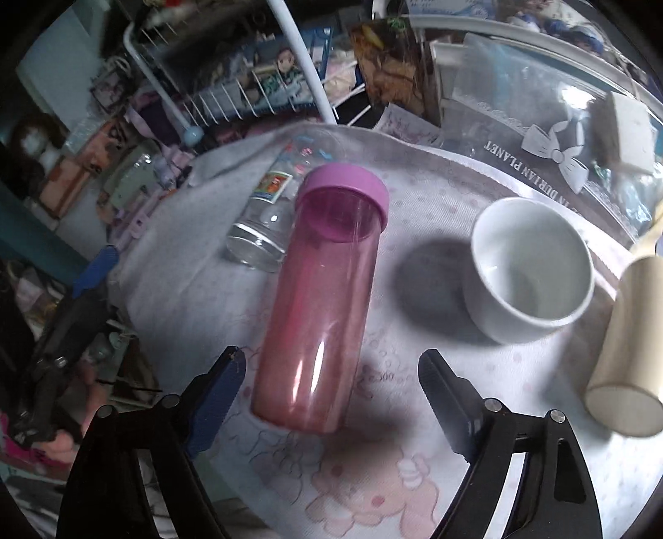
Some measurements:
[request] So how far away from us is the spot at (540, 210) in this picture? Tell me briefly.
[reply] 108 mm, roughly.
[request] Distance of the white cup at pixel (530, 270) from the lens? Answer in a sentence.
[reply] That's 137 mm.
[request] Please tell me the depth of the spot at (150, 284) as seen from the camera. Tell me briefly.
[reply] Close to 301 mm.
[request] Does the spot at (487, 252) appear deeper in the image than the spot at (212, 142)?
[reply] Nope
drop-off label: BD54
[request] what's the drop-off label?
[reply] BD54
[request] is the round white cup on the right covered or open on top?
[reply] It's open on top, with no lid.
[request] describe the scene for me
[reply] Black gripper jaws are over a table with a pale, cartoon-printed cloth. Several containers stand or lie on it, in pink, clear, white and beige. Behind them are a wire rack and a lot of packaged clutter.
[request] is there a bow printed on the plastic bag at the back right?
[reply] Yes, there's a white bow on it.
